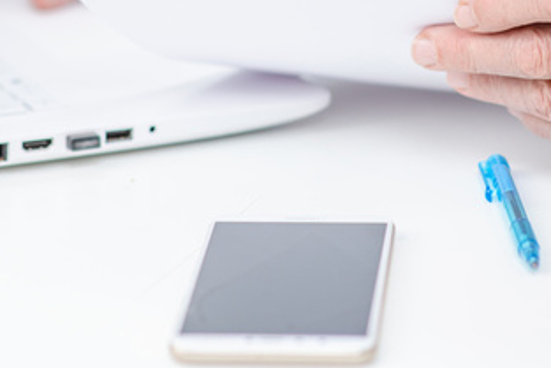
Work out which of the spot at pixel column 48, row 18 and the spot at pixel column 405, row 198 is closer to the camera.
The spot at pixel column 405, row 198 is closer.
Pick the farther one: the spot at pixel column 222, row 139 or the smartphone seen at column 287, row 293.
The spot at pixel column 222, row 139, by depth.
What's the 3D distance the smartphone seen at column 287, row 293 to the blue pen seen at column 511, row 206 (cm)?
It's about 12.2 centimeters.
If I'm looking through this camera, how far away is the spot at pixel column 314, row 147 (cm)?
The depth is 95.3 centimeters.
What's the 3D distance the spot at pixel column 314, row 147 to the spot at pixel column 405, row 198 (cm)?
About 7.0 centimeters, straight-line.
Depth reading at the blue pen seen at column 511, row 206 (cm)?
It's roughly 86.9 centimeters from the lens.
Tell me the distance between the spot at pixel column 222, row 139 and the spot at pixel column 48, row 18. (in cm)
They're about 18.0 centimeters apart.
